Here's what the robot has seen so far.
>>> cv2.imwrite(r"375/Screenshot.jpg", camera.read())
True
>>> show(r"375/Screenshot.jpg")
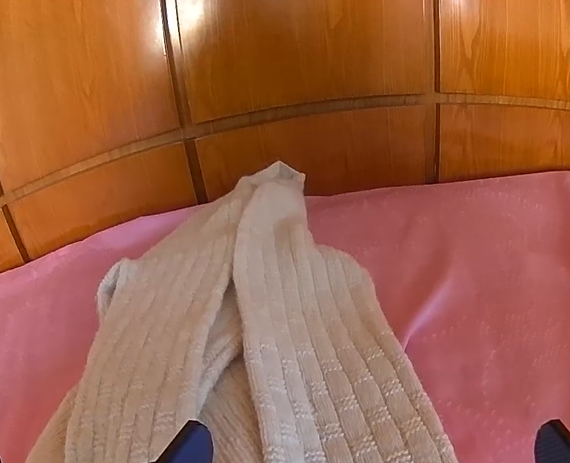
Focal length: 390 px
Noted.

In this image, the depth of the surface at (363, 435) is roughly 202 millimeters.
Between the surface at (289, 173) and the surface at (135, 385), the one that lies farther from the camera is the surface at (289, 173).
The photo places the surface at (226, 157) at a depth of 528 millimeters.
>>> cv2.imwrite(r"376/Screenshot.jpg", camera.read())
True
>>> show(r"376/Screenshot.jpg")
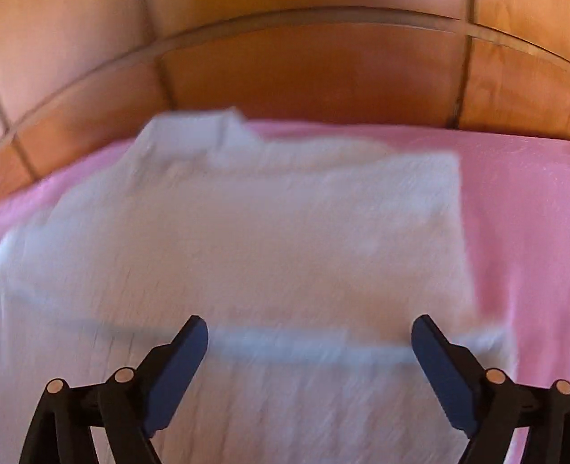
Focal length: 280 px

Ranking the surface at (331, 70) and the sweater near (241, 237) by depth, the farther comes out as the surface at (331, 70).
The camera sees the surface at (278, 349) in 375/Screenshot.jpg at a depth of 250 millimeters.
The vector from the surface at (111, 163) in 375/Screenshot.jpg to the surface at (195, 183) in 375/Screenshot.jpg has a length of 126 millimeters.
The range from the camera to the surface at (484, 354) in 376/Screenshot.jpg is 105 millimeters.
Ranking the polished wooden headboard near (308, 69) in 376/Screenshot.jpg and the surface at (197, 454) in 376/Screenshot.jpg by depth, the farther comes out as the polished wooden headboard near (308, 69) in 376/Screenshot.jpg.
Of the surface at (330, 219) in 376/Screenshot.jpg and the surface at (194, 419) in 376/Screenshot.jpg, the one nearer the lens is the surface at (194, 419) in 376/Screenshot.jpg.
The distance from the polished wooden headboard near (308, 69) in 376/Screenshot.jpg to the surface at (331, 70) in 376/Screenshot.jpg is 29 millimeters.
